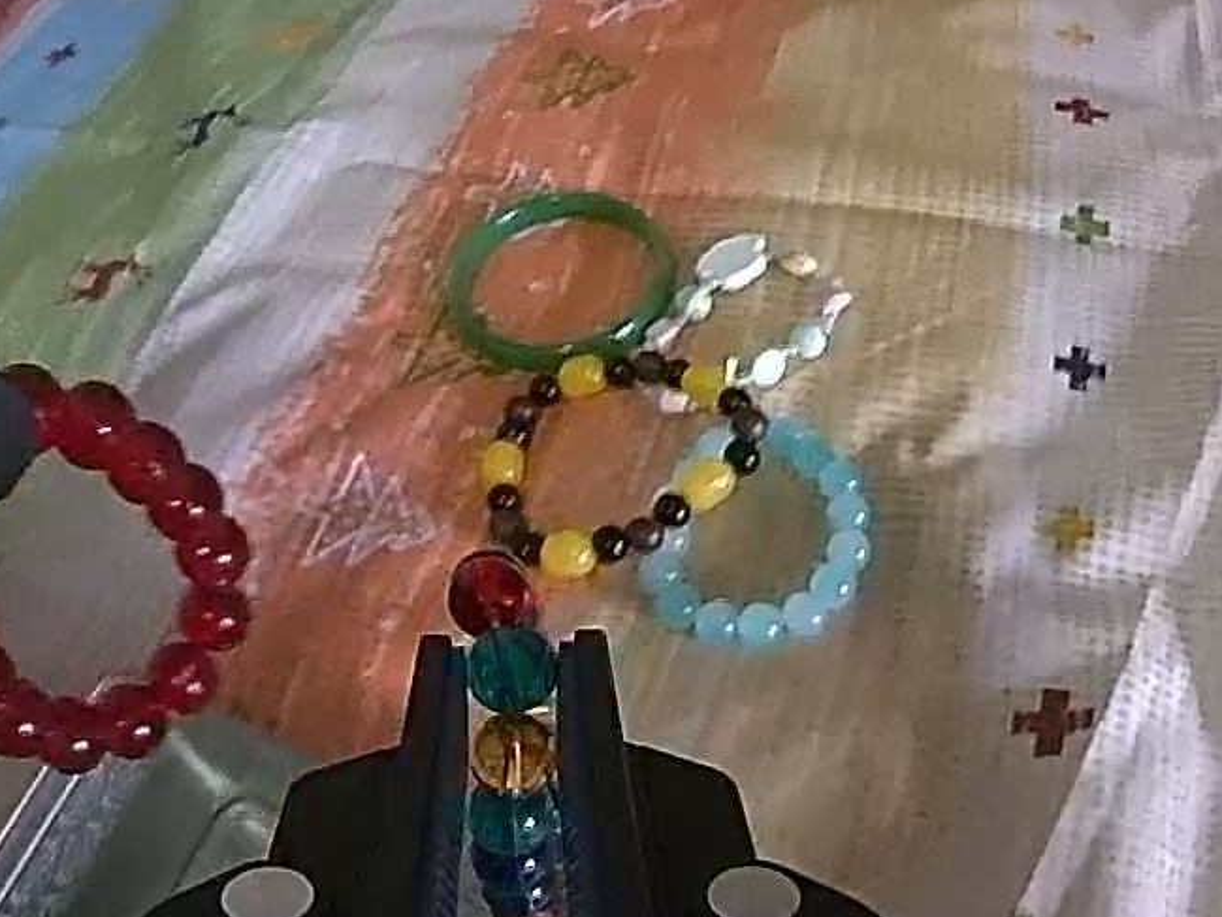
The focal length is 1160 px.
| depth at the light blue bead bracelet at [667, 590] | 290mm |
